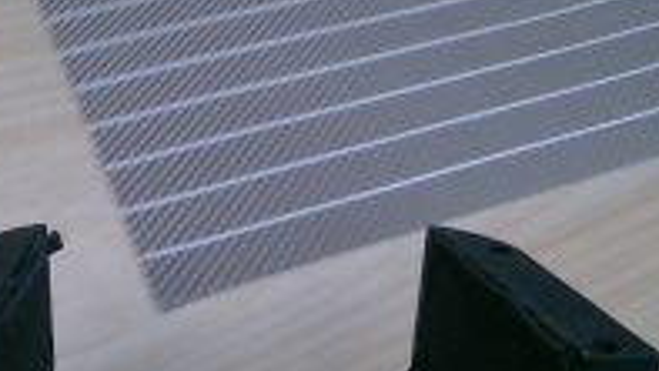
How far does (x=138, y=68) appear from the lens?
7.15 inches

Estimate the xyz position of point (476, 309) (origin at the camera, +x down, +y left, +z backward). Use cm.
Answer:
(1.5, -1.7, -9.2)

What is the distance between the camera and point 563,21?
0.221 m

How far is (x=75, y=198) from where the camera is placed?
6.17 inches

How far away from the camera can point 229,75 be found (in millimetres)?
186

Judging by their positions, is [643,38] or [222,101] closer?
[222,101]

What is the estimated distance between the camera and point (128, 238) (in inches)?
6.05

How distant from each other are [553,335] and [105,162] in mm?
114

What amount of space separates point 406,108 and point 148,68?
0.214ft

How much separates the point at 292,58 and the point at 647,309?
10.0 centimetres

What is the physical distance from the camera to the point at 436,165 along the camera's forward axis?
0.183 m

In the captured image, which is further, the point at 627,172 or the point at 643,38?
the point at 643,38

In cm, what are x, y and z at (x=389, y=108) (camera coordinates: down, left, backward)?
(-1.9, -1.4, -19.0)

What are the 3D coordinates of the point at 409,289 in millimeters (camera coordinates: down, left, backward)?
(23, -17, -162)

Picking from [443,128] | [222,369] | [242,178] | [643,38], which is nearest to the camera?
[222,369]

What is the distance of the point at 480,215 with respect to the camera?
17.7cm

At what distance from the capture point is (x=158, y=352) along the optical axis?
141mm

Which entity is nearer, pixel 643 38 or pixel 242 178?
pixel 242 178

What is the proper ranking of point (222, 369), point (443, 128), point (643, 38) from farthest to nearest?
point (643, 38) > point (443, 128) > point (222, 369)

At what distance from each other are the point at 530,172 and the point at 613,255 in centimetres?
2.6

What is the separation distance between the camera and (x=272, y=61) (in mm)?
192
